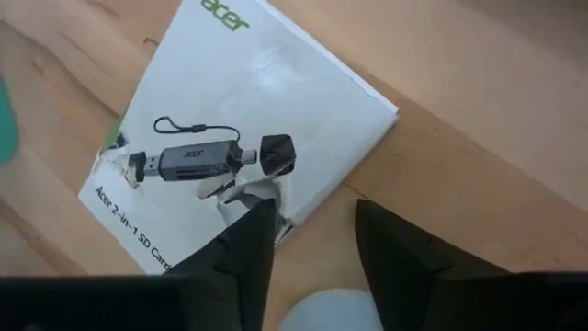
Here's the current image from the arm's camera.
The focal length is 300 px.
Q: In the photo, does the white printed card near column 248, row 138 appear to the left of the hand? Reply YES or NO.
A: YES.
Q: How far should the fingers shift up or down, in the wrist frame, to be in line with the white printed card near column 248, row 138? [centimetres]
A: Up 2.8 centimeters.
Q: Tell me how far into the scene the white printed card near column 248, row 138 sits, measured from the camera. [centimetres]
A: 10.2 centimeters.
